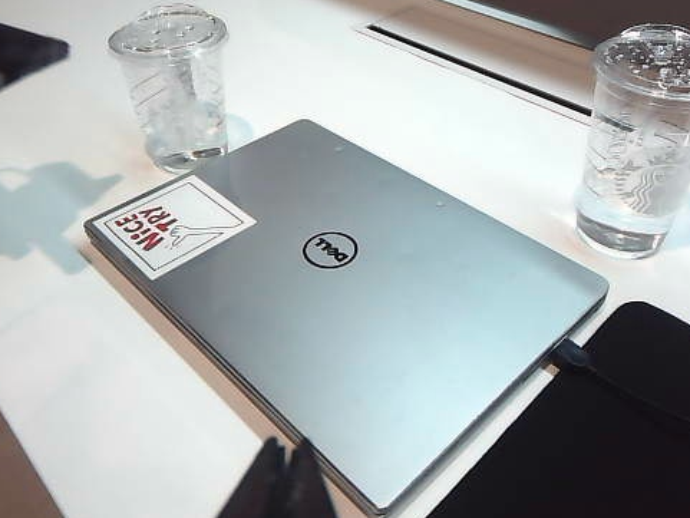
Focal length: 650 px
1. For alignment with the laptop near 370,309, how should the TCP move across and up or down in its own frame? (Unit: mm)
It's 15 millimetres to the right and 197 millimetres down.
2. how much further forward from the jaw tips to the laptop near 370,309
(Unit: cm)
27.1 centimetres from the fingertips.
